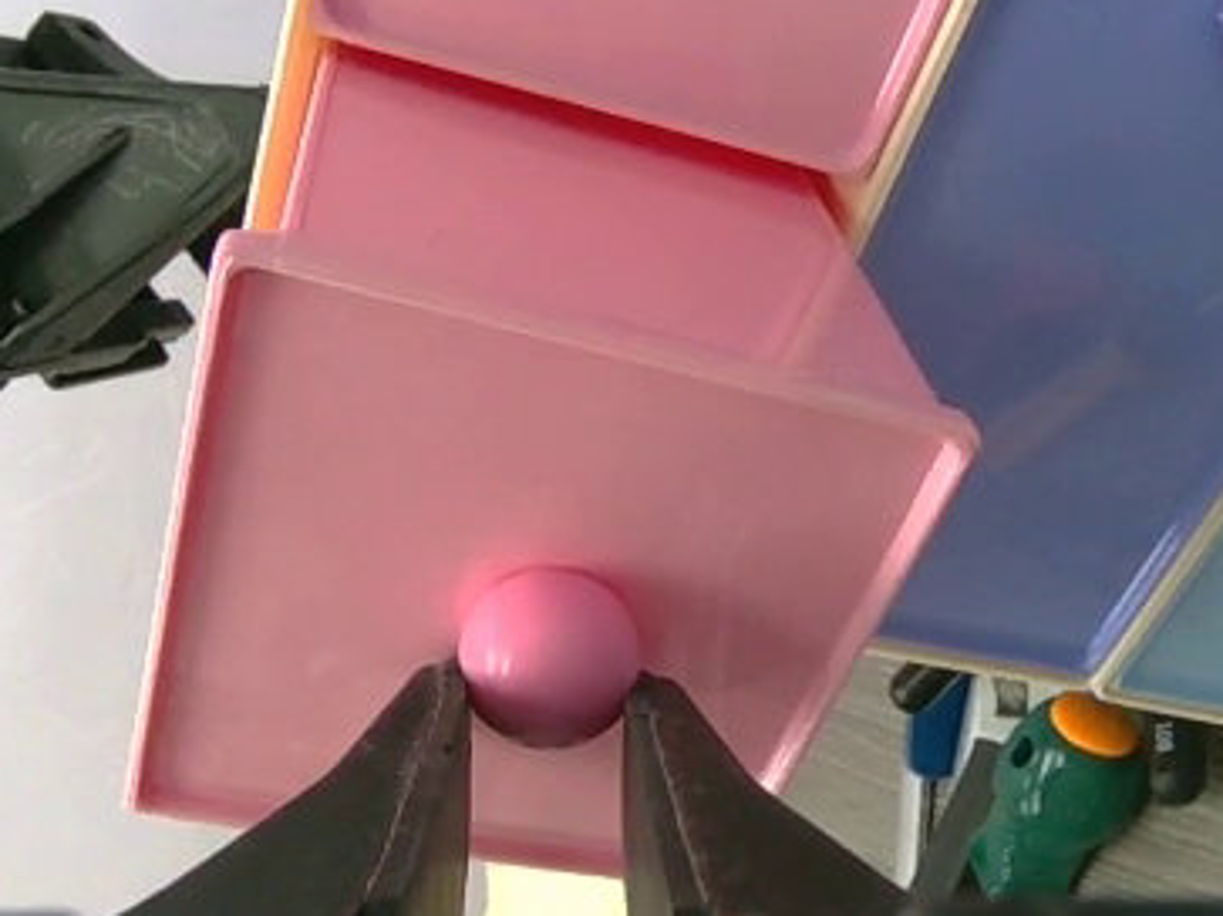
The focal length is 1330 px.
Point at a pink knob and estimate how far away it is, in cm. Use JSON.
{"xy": [550, 651], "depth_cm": 13.4}
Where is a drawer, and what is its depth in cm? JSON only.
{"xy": [1133, 237], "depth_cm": 18.6}
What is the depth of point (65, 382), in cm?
32.5
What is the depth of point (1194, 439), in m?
0.208
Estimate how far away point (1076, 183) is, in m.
0.181
